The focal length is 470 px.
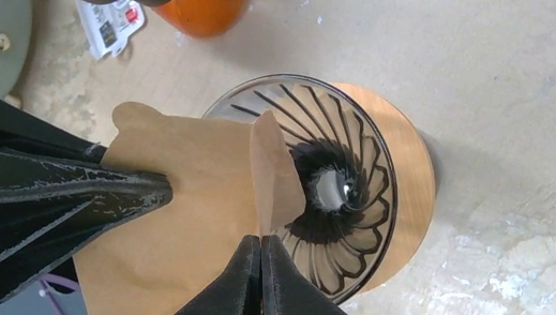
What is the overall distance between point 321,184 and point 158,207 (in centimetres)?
11.7

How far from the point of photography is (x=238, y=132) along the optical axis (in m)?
0.169

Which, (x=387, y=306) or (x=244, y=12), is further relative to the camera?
(x=244, y=12)

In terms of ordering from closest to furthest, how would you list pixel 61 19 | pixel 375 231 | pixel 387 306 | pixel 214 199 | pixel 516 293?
pixel 214 199
pixel 375 231
pixel 516 293
pixel 387 306
pixel 61 19

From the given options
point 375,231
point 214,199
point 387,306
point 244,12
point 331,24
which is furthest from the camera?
point 244,12

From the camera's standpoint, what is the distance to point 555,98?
336mm

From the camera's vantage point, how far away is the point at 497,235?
0.348m

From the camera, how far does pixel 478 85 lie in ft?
1.176

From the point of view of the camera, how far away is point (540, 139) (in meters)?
0.339

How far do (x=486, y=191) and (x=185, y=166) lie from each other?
26.3cm

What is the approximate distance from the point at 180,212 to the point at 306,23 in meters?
0.287

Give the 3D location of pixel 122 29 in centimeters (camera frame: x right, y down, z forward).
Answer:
(-16.9, -13.8, 51.3)

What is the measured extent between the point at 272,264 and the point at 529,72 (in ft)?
1.006

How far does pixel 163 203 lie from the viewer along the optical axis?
17.8 cm

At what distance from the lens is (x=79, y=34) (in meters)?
0.546

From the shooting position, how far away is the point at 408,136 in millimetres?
241

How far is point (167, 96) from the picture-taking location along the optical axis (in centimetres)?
48.8

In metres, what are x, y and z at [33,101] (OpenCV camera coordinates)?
(-0.308, -0.070, 0.583)

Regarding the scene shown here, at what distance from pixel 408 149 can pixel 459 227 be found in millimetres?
153

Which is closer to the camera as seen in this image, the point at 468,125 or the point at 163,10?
the point at 468,125

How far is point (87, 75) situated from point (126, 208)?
424mm

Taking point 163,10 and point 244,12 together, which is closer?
point 163,10

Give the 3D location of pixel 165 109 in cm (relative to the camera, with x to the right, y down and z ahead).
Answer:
(-11.8, -4.9, 49.0)
